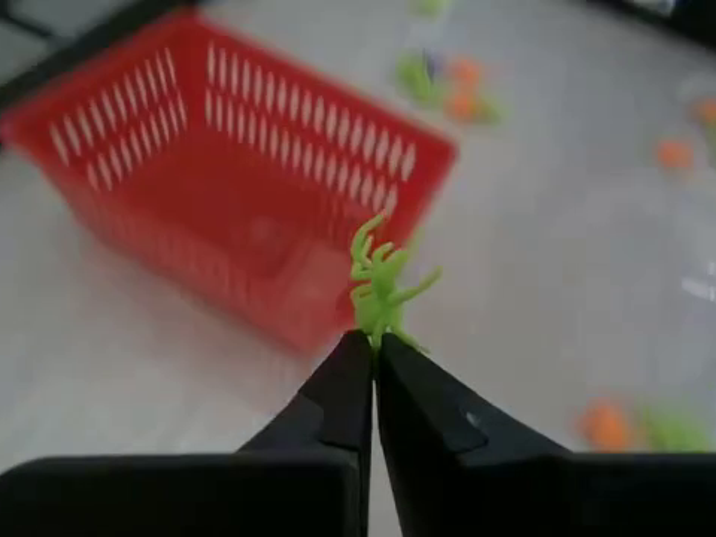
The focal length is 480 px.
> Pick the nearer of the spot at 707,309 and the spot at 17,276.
the spot at 17,276
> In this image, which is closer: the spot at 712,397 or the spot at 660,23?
the spot at 712,397
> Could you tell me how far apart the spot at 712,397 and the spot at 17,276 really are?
roughly 33.8cm
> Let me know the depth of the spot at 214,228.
roughly 24.4cm
